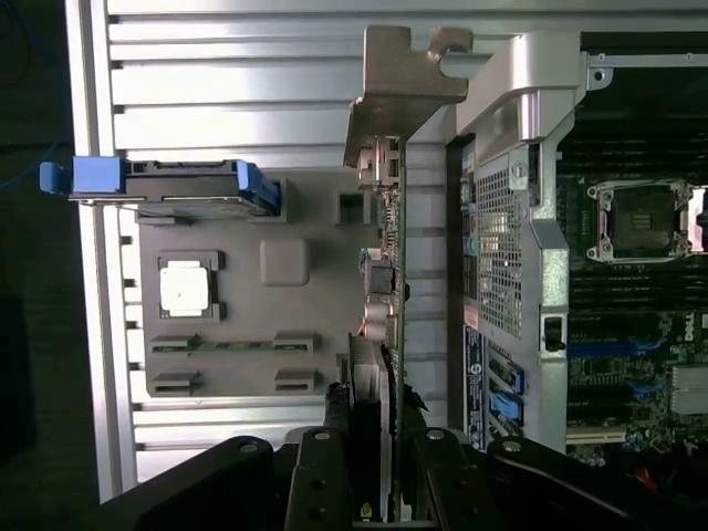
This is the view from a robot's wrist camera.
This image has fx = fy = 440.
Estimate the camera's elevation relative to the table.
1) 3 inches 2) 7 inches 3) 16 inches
3
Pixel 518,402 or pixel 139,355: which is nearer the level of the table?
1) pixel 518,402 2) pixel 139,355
2
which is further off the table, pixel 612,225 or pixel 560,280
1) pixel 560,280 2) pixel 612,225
1
